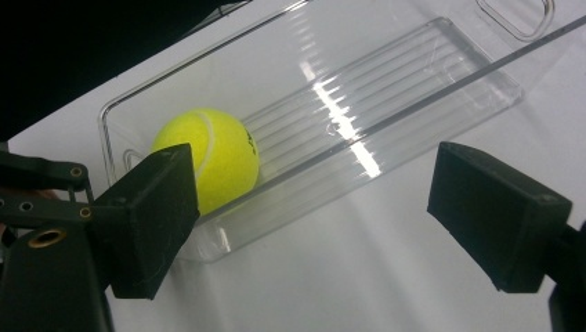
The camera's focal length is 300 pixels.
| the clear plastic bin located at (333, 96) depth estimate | 23.8 centimetres. |
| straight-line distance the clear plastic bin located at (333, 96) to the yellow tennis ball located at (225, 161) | 11.1 centimetres. |
